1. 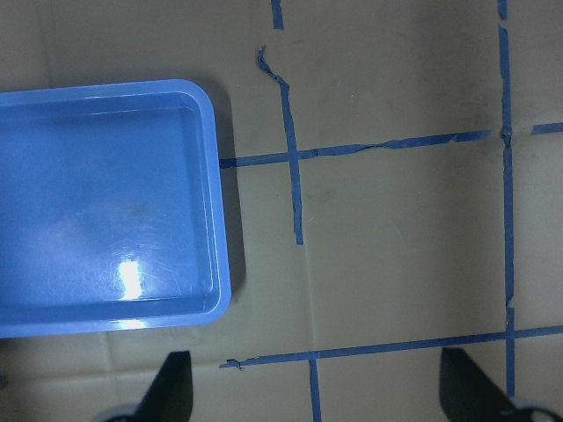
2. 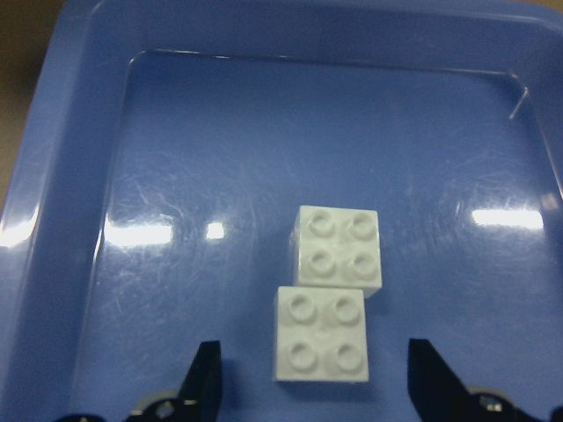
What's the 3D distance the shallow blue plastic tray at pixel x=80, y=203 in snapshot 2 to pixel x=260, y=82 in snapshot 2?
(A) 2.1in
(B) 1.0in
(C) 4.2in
C
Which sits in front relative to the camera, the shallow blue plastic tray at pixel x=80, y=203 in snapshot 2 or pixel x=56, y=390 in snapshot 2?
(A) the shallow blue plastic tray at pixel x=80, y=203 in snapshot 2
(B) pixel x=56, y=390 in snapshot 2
B
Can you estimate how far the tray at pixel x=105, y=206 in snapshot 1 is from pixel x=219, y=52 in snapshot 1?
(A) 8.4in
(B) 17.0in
A
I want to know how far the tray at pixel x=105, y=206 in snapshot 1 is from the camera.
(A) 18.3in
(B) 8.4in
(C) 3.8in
A
